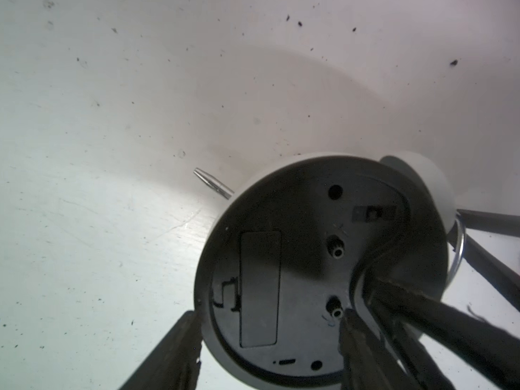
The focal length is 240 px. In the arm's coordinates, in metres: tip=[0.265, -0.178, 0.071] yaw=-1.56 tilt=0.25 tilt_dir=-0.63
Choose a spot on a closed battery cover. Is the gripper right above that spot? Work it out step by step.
Closed battery cover: at (258, 289)
Spot straight below the gripper: (268, 304)
Offset right in the image ≈ -0.004 m
Offset up in the image ≈ 0.008 m
Image right, in the arm's axes = (cos(yaw), sin(yaw)) = (cos(-1.56), sin(-1.56)) = (0.011, -1.000)
Image up, in the arm's axes = (-sin(yaw), cos(yaw)) = (1.000, 0.011)
Move = offset right × image right + offset up × image up = -0.004 × (0.011, -1.000) + 0.008 × (1.000, 0.011) = (0.008, 0.004) m
Target = tip + move = (0.265, -0.178) + (0.008, 0.004) = (0.273, -0.174) m
Length of the move = √(0.008² + 0.004²) = 0.009 m
Lined up (within 0.02 m)? 0.009 < 0.02, so yes
